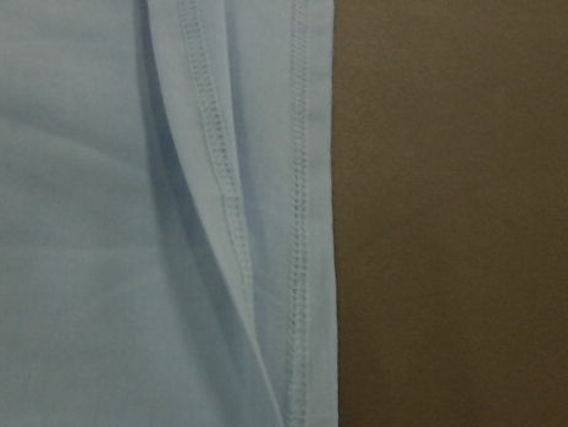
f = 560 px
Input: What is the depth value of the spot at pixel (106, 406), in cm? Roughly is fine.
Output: approx. 18 cm
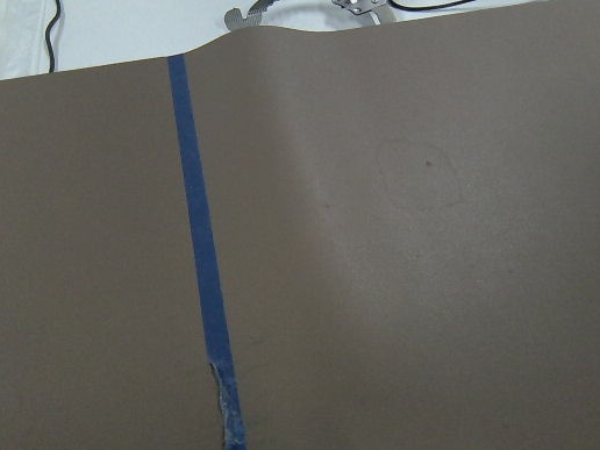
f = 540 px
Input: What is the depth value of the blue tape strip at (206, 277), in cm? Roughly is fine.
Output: approx. 25 cm
